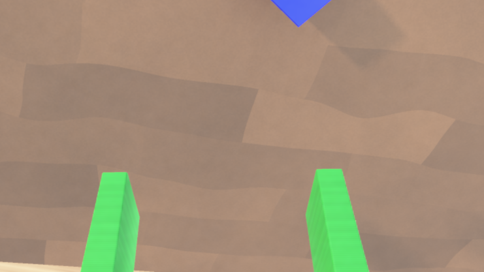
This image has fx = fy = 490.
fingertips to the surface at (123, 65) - 7.1 cm
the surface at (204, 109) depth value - 19.6 cm
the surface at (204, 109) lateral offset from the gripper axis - Left by 0.5 cm
